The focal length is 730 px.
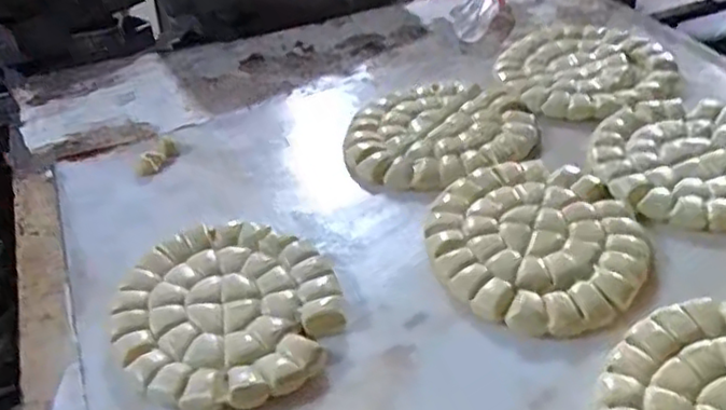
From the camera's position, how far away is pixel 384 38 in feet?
4.76

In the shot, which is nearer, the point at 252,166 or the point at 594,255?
the point at 594,255

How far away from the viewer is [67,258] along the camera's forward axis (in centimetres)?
99.9

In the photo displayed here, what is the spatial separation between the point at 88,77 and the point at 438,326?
0.84 metres

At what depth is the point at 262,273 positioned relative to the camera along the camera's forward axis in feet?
3.01

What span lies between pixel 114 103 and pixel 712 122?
1.01 meters

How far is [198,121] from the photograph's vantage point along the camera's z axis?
1.26 meters

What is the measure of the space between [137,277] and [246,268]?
13.6 centimetres

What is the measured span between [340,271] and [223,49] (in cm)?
67.2

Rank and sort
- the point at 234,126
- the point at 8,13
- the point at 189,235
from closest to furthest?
the point at 189,235, the point at 234,126, the point at 8,13

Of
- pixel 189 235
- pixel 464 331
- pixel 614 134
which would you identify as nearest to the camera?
pixel 464 331

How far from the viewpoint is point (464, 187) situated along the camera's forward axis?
1.02 meters

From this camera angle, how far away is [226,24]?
5.782 feet

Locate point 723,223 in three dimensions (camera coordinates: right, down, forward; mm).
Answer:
(465, 24, 937)

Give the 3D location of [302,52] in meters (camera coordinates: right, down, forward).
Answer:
(-0.119, -0.297, 1.425)

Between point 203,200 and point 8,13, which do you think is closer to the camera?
point 203,200

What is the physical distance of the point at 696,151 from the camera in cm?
106.6

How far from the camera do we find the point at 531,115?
115.8 centimetres

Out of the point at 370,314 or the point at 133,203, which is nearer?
the point at 370,314

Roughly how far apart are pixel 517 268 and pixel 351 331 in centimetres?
21.6

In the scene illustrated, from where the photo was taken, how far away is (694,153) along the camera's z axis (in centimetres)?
106.0

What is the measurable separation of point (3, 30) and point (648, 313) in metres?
1.90

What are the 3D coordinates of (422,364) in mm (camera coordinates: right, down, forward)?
(66, 175, 807)
